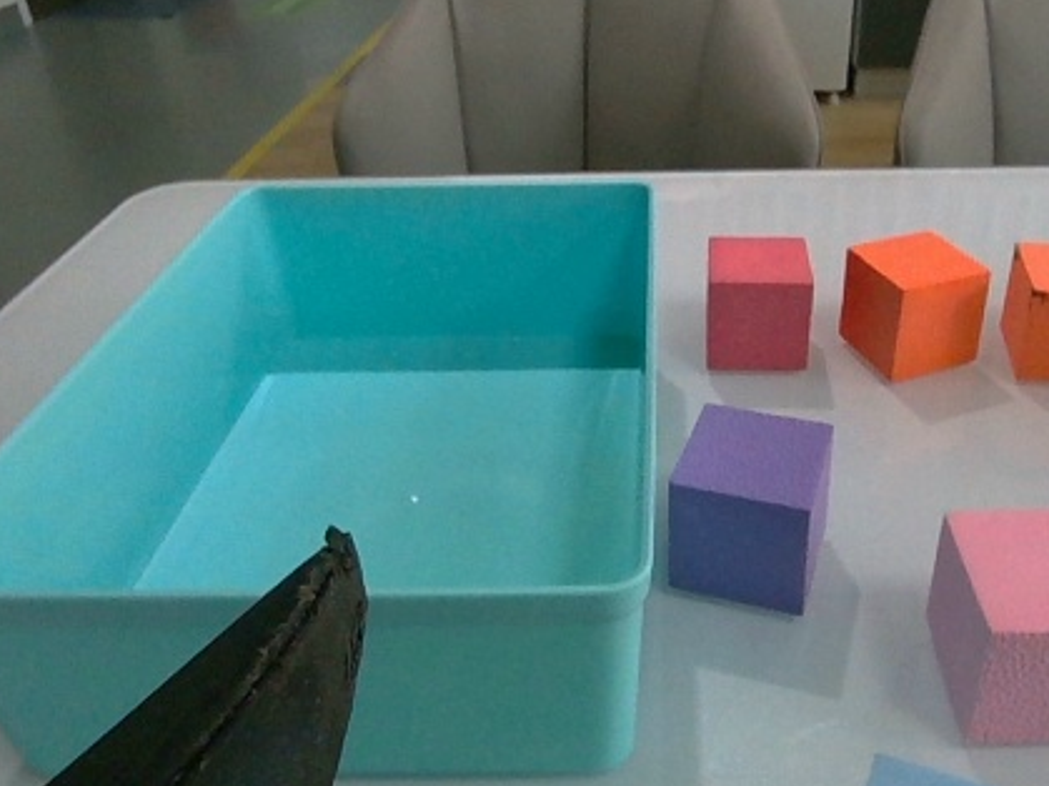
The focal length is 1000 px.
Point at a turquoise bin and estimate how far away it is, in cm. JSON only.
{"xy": [406, 366], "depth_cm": 58.6}
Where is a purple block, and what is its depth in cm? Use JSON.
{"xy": [749, 481], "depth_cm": 40.2}
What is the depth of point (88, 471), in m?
0.403
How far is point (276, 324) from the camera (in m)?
0.589
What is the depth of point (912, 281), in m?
0.548
